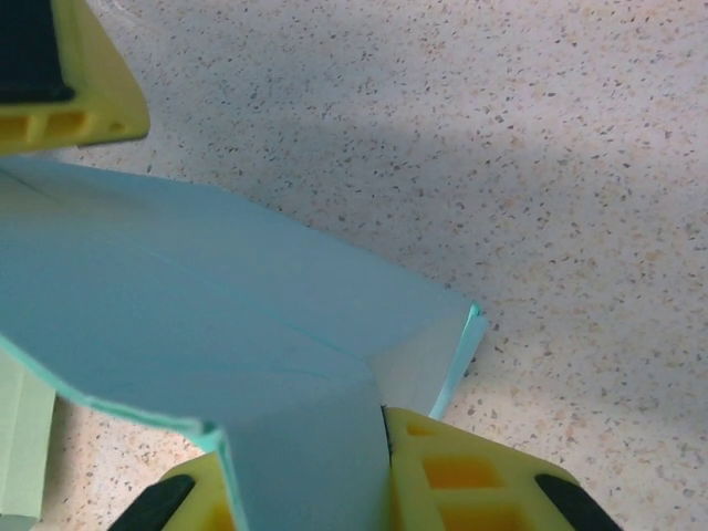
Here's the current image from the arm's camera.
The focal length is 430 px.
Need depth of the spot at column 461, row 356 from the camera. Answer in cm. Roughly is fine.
19cm
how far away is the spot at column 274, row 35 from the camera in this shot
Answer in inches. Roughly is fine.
11in
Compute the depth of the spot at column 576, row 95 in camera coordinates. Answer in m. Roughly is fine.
0.22m
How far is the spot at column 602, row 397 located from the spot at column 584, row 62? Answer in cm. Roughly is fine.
17cm
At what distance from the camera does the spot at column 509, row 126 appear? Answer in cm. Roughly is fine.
22cm
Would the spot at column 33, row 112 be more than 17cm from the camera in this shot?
no
